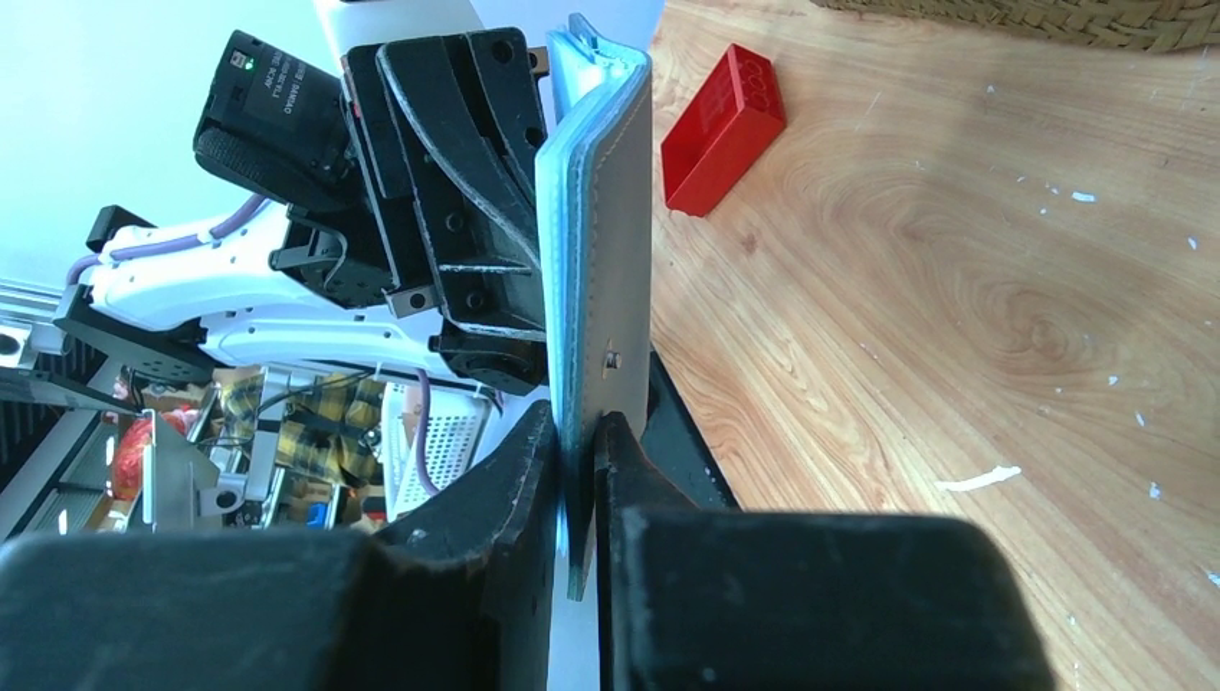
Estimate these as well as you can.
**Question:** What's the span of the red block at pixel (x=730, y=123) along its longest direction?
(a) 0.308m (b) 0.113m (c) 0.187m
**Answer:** b

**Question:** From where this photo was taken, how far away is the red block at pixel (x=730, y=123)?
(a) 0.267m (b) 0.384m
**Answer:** b

